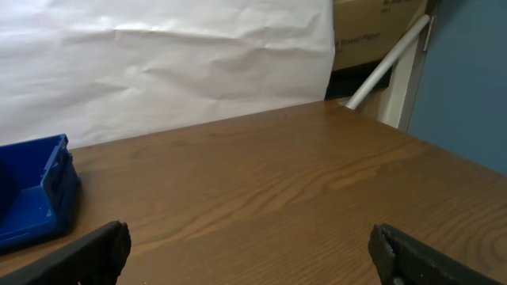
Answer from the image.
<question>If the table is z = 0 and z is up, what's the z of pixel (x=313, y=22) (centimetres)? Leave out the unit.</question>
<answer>21.5</answer>
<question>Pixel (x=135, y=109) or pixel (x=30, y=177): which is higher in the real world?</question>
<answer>pixel (x=135, y=109)</answer>
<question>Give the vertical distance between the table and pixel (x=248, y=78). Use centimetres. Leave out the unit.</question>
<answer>10.2</answer>
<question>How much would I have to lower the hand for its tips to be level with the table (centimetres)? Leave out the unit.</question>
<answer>17.8</answer>
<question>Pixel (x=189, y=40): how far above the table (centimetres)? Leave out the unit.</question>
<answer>19.6</answer>
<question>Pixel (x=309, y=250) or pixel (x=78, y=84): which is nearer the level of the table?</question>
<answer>pixel (x=309, y=250)</answer>
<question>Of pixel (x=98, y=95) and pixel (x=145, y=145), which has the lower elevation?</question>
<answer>pixel (x=145, y=145)</answer>
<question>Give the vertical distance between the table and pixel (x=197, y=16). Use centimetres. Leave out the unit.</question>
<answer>23.9</answer>
